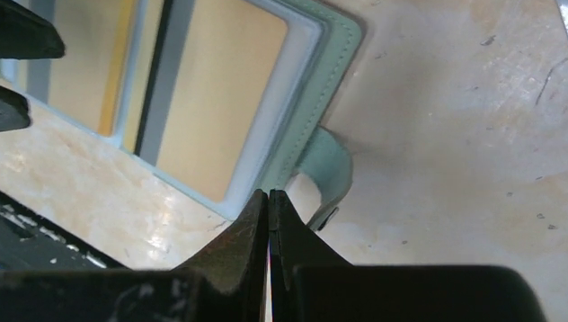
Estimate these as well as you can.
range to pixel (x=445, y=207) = 14.6 centimeters
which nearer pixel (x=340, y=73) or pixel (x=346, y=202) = pixel (x=340, y=73)
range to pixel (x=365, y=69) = 13.4 centimeters
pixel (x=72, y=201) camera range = 22.5 centimeters
